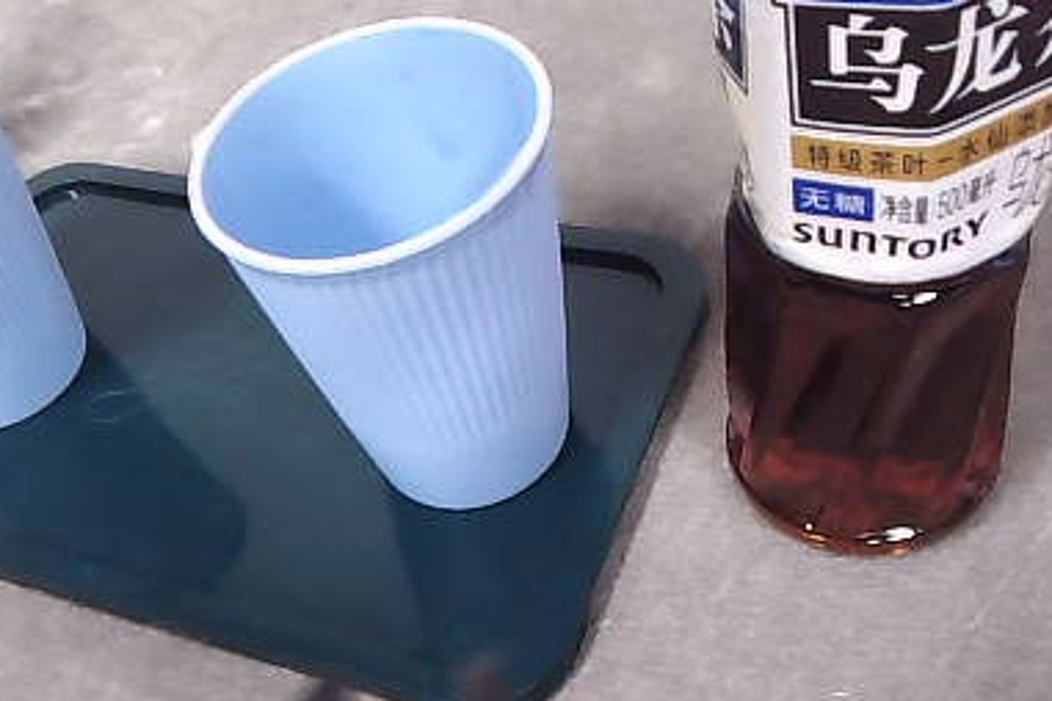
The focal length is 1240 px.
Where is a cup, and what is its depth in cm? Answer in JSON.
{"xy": [368, 183], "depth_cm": 32.3}
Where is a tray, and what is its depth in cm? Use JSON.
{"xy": [191, 498], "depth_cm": 36.3}
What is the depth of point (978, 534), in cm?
30.0
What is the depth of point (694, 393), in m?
0.35
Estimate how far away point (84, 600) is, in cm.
35.0
